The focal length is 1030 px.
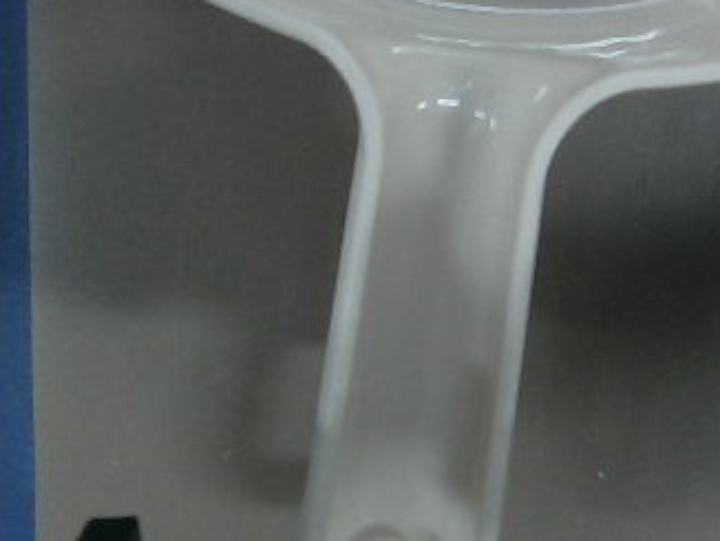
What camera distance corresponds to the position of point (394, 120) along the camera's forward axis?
0.598 feet

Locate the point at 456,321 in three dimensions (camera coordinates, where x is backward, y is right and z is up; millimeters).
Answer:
(-182, 17, -9)

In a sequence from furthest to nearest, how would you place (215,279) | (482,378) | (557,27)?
(215,279), (557,27), (482,378)

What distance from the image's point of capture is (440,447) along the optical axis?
0.592ft

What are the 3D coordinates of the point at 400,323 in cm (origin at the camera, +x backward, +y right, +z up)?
(-18.1, 0.7, -0.9)

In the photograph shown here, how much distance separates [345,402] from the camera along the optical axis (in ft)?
0.585

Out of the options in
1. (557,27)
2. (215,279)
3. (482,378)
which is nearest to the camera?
(482,378)

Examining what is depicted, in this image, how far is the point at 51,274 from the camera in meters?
0.238

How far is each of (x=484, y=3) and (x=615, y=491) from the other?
4.66 inches

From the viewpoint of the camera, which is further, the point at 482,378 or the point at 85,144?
the point at 85,144

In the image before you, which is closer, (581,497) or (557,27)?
(557,27)

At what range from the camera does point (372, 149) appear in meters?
0.179

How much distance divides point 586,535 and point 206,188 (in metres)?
0.123

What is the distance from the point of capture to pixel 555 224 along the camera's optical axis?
0.233 meters

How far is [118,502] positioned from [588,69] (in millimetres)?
148

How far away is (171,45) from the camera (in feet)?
0.743

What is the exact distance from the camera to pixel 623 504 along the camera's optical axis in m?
0.248

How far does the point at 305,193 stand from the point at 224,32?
39mm

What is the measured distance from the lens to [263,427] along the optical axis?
245 mm

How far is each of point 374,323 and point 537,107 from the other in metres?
0.050

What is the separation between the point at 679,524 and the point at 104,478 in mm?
139

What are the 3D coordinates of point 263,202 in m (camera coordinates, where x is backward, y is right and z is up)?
(-0.234, -0.022, 0.015)

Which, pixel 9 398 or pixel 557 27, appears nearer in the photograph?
pixel 557 27
